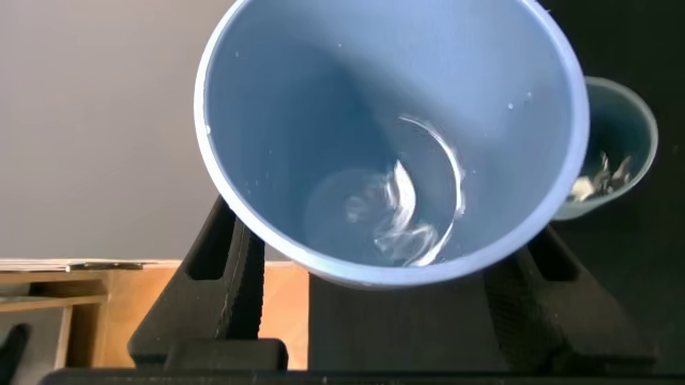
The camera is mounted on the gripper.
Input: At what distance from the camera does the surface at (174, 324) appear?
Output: 72 mm
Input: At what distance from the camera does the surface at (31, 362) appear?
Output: 1607 mm
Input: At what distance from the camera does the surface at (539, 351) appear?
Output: 76 mm
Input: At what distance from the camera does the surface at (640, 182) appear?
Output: 250 mm
